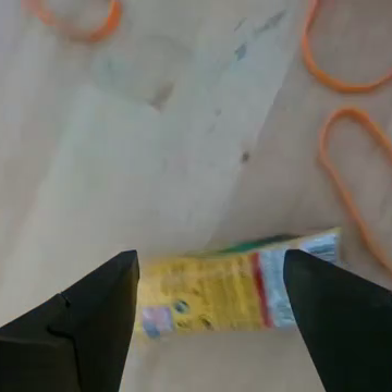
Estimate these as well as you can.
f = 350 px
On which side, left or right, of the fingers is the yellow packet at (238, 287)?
Right.
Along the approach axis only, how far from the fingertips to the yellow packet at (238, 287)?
Around 2.3 cm.
